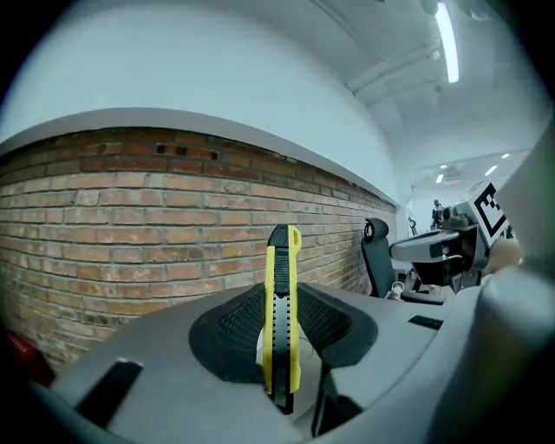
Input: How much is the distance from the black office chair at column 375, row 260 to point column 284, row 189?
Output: 749 mm
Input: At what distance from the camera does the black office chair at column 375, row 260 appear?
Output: 736 mm
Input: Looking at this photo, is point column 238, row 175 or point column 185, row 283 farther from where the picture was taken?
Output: Point column 238, row 175
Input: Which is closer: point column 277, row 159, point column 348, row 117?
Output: Point column 277, row 159
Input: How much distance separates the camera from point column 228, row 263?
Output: 421 mm
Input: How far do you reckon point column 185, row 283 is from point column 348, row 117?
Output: 1406 mm
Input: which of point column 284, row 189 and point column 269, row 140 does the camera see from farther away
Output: Point column 284, row 189
